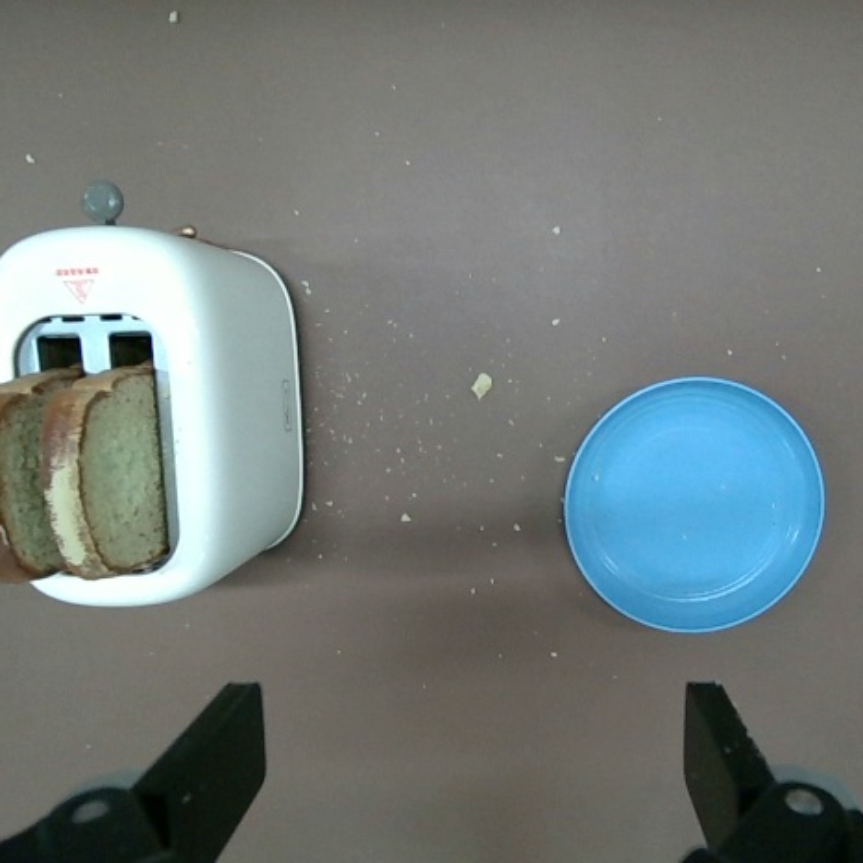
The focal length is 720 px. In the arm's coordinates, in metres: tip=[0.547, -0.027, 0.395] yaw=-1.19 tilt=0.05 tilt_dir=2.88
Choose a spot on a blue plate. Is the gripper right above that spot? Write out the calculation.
Blue plate: at (693, 492)
Going straight down, the gripper lands at: (524, 441)
Error right in the picture: about 0.133 m
Error up in the picture: about -0.042 m
Picture right, in the arm's axes = (cos(yaw), sin(yaw)) = (cos(-1.19), sin(-1.19)) = (0.372, -0.928)
Picture up, in the arm's axes = (-sin(yaw), cos(yaw)) = (0.928, 0.372)
Move = error right * picture right + error up * picture up = 0.133 * (0.372, -0.928) + (-0.042) * (0.928, 0.372) = (0.010, -0.139) m
Goal = tip + move = (0.547, -0.027) + (0.010, -0.139) = (0.557, -0.166) m
Length of the move = sqrt(0.010^2 + (-0.139)^2) = 0.139 m
Lined up (within 0.02 m)? 0.139 >= 0.02, so no
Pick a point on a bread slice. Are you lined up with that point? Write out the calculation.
Bread slice: at (0, 420)
Going straight down, the gripper lands at: (524, 441)
Error right in the picture: about -0.248 m
Error up in the picture: about 0.047 m
Picture right, in the arm's axes = (cos(yaw), sin(yaw)) = (cos(-1.19), sin(-1.19)) = (0.372, -0.928)
Picture up, in the arm's axes = (-sin(yaw), cos(yaw)) = (0.928, 0.372)
Move = error right * picture right + error up * picture up = -0.248 * (0.372, -0.928) + 0.047 * (0.928, 0.372) = (-0.049, 0.248) m
Goal = tip + move = (0.547, -0.027) + (-0.049, 0.248) = (0.498, 0.221) m
Length of the move = sqrt((-0.049)^2 + 0.248^2) = 0.253 m
Lined up (within 0.02 m)? 0.253 >= 0.02, so no
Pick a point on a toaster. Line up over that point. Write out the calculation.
Toaster: at (98, 298)
Going straight down, the gripper lands at: (524, 441)
Error right in the picture: about -0.232 m
Error up in the picture: about 0.108 m
Picture right, in the arm's axes = (cos(yaw), sin(yaw)) = (cos(-1.19), sin(-1.19)) = (0.372, -0.928)
Picture up, in the arm's axes = (-sin(yaw), cos(yaw)) = (0.928, 0.372)
Move = error right * picture right + error up * picture up = -0.232 * (0.372, -0.928) + 0.108 * (0.928, 0.372) = (0.014, 0.255) m
Goal = tip + move = (0.547, -0.027) + (0.014, 0.255) = (0.561, 0.228) m
Length of the move = sqrt(0.014^2 + 0.255^2) = 0.255 m
Lined up already (within 0.02 m)? 0.255 >= 0.02, so no
